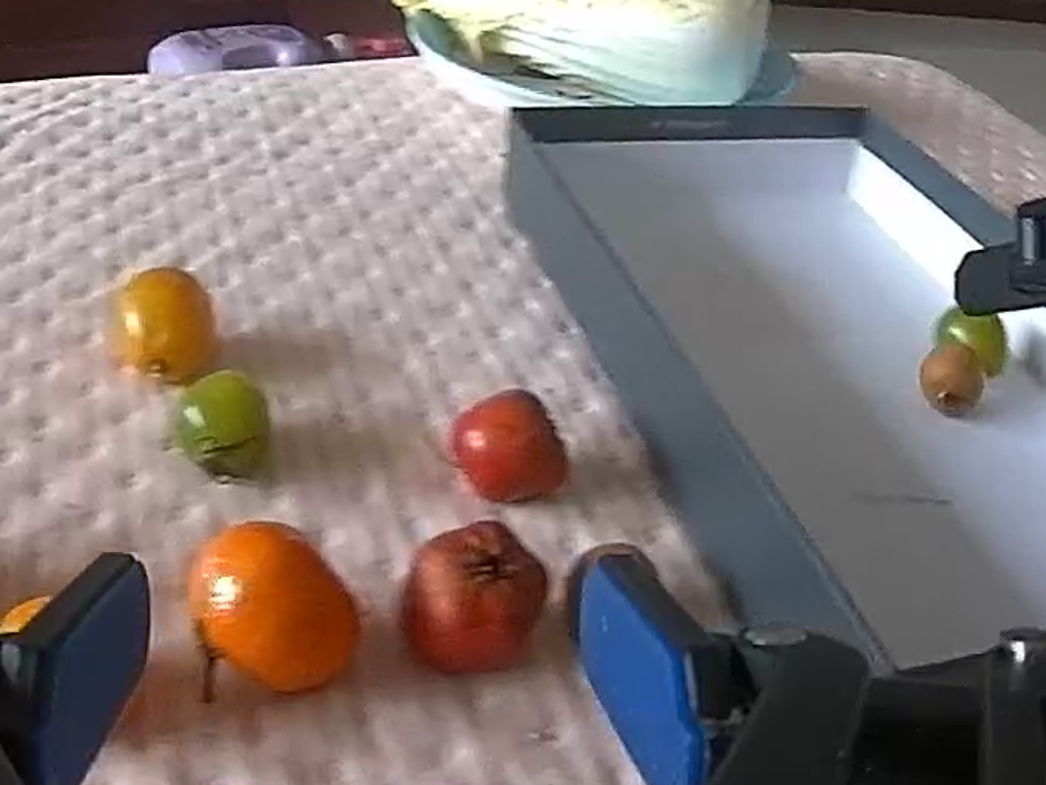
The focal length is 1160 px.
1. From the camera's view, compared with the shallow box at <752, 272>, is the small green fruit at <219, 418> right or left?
Left
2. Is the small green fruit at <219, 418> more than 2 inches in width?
Nope
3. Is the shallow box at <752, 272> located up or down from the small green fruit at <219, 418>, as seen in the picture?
Up
